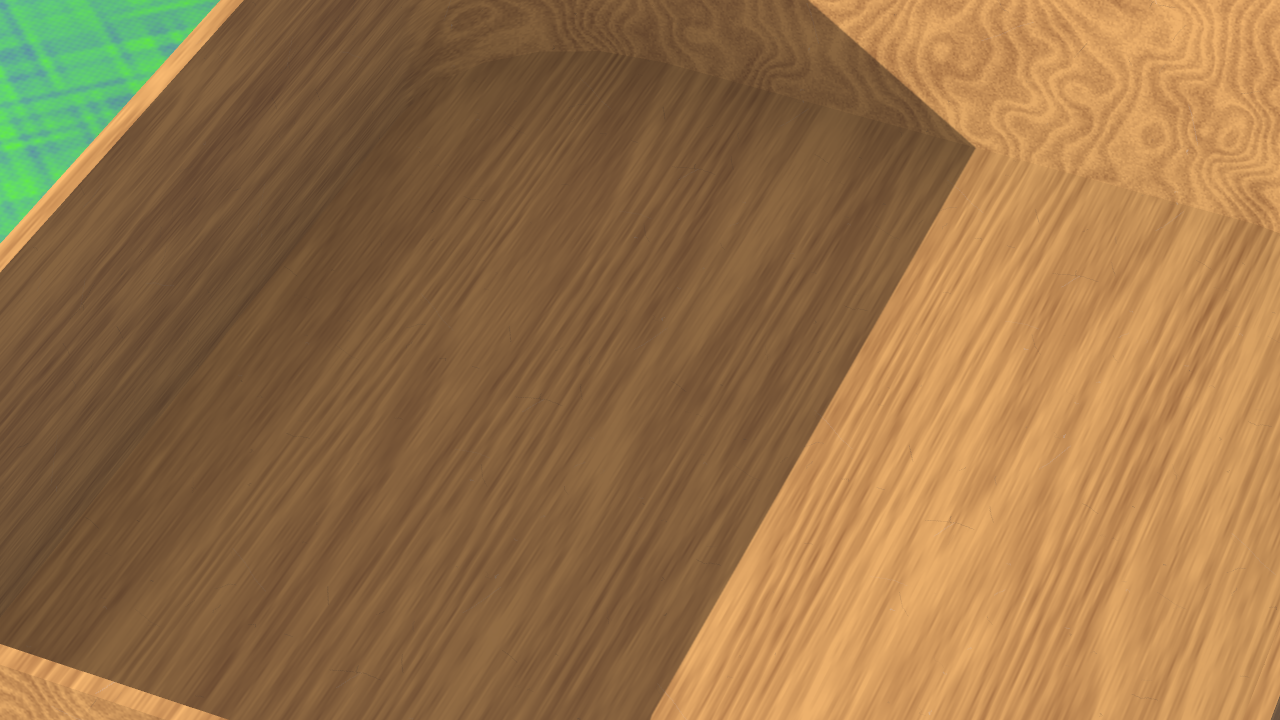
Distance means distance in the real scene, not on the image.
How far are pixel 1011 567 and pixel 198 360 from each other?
0.433 ft

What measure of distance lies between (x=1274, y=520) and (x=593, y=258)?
121mm

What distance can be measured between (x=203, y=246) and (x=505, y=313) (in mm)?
54

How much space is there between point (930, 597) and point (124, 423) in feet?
0.410

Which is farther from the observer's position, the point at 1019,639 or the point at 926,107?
the point at 926,107

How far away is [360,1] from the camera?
0.610m

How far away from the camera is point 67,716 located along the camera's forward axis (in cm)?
45.0

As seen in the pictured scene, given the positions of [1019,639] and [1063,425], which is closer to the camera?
[1019,639]

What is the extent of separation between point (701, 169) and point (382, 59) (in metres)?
0.058

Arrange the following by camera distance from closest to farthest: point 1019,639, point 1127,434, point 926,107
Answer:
point 1019,639
point 1127,434
point 926,107

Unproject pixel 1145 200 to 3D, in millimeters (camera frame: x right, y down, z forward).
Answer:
(87, -27, 637)

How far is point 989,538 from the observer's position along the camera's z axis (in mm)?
567

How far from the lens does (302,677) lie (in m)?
0.535

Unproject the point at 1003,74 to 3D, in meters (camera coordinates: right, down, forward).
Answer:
(0.062, -0.049, 0.635)

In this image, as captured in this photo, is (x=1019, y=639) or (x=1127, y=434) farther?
(x=1127, y=434)

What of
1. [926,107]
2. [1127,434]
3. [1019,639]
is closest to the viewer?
[1019,639]

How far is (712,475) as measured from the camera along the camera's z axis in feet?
1.885

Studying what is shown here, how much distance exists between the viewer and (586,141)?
641 mm

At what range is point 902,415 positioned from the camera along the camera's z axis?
58.8 centimetres

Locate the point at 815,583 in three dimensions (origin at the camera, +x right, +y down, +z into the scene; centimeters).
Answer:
(2.6, 3.3, 55.7)

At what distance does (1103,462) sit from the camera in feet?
1.910

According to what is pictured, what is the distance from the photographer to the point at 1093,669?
0.546 meters

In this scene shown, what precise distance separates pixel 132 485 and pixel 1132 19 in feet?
0.605
